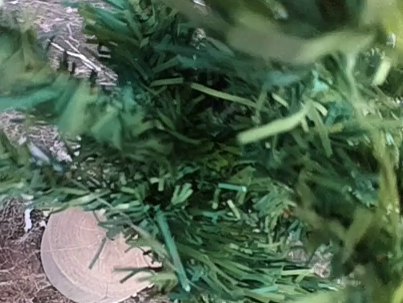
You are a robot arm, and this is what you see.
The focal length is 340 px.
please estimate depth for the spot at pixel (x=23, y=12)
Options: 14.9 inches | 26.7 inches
14.9 inches
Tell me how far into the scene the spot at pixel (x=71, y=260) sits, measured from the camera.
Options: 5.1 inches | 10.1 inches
10.1 inches
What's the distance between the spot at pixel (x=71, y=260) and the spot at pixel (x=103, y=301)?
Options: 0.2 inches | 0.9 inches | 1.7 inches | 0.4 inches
1.7 inches
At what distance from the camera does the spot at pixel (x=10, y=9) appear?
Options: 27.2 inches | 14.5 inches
14.5 inches
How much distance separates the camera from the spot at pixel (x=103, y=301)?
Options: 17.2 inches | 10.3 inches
10.3 inches
